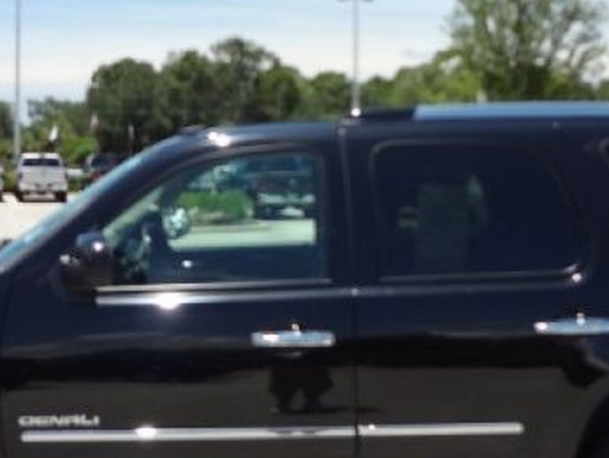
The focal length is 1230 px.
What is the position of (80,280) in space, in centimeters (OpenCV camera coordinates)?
(-76, 18, 418)

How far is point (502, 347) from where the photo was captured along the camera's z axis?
13.9ft

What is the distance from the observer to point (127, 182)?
175 inches

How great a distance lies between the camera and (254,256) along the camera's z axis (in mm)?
4562

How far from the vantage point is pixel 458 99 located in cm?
3101

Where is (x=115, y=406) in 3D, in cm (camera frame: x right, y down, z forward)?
(-64, 60, 419)

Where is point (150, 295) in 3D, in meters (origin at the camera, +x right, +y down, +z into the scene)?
(-0.54, 0.23, 4.28)

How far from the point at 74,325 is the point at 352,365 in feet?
3.15

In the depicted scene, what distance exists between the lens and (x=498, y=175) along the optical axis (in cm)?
445

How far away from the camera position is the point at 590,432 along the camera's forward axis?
4350mm

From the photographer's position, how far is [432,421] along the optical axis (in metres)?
4.23

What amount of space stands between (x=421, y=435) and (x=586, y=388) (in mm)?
595

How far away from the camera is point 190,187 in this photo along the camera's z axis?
14.8 ft

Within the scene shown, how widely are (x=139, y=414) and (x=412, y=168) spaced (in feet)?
4.25

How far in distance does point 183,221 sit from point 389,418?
107cm

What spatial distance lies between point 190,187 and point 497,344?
124cm

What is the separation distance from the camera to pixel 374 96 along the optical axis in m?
78.1

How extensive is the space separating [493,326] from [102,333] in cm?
134
